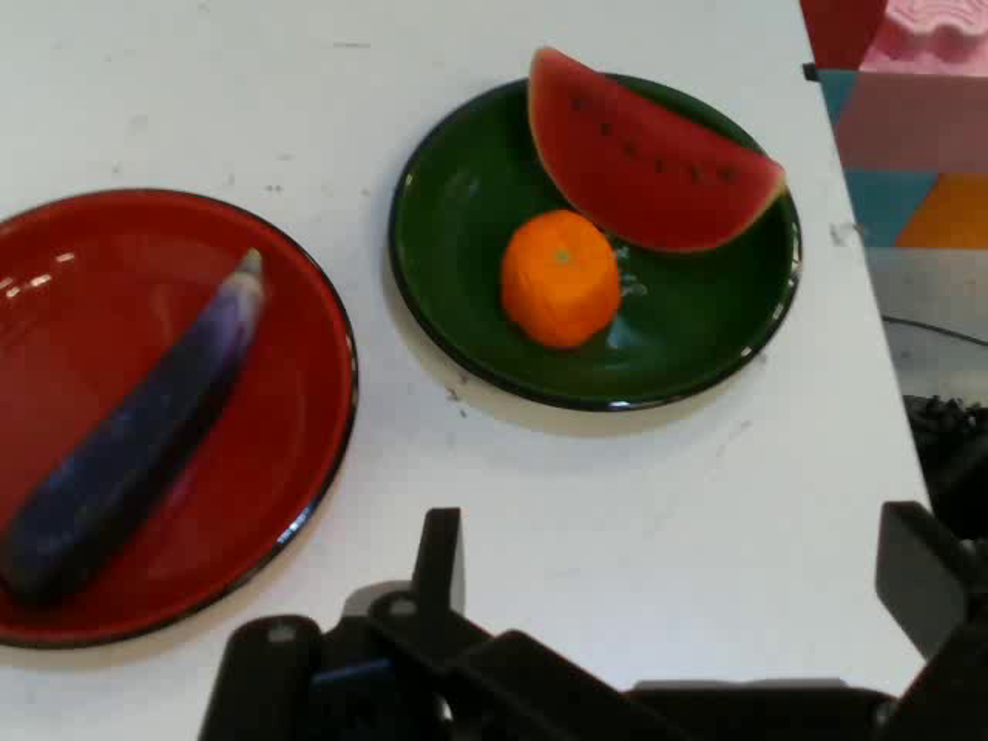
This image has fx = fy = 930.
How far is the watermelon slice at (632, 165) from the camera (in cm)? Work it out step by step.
Real size ~ 13.4 cm
Opposite edges: (529, 114), (751, 226)
Size in pixels = sqrt((751 - 529)**2 + (226 - 114)**2) = 249 px
Depth = focal length * real size / size in pixels = 930 * 13.4 / 249 = 50.0 cm
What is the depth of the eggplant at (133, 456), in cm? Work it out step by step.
Real size ~ 16.9 cm
Opposite edges: (10, 592), (258, 319)
Size in pixels = sqrt((258 - 10)**2 + (592 - 319)**2) = 369 px
Depth = focal length * real size / size in pixels = 930 * 16.9 / 369 = 42.6 cm
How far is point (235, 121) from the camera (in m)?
0.58
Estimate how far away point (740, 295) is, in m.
0.51
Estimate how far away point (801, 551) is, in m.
0.45
